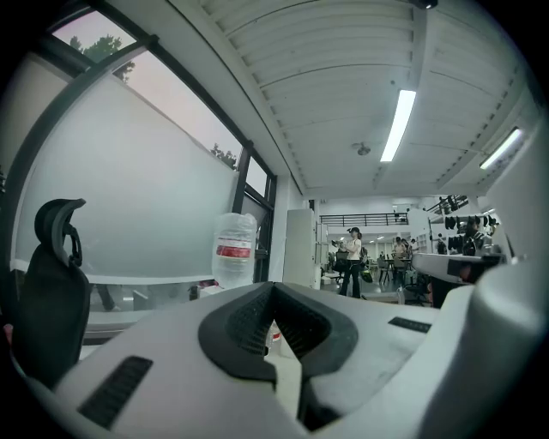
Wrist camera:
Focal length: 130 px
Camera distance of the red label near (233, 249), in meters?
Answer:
It's 0.695 m away.
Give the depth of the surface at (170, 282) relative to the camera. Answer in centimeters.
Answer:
Approximately 78.4 cm.
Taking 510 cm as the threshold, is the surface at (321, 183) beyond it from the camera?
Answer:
no
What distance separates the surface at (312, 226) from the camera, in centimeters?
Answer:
It's about 203.4 cm away.
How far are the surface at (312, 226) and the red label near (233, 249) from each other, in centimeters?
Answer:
158.9 cm or so.
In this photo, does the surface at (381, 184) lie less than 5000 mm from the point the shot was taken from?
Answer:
yes
